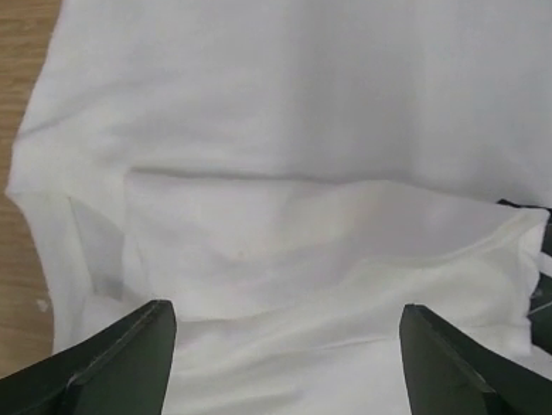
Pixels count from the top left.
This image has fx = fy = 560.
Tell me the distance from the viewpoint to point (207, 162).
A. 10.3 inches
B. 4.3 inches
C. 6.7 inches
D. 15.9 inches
A. 10.3 inches
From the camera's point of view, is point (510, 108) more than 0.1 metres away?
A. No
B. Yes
B. Yes
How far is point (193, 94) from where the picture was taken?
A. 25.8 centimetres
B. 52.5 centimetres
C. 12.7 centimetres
A. 25.8 centimetres
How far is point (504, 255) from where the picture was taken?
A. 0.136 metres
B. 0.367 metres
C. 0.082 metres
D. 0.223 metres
D. 0.223 metres
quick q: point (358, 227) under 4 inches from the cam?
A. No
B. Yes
A. No
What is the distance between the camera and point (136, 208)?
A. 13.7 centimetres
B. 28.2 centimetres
B. 28.2 centimetres
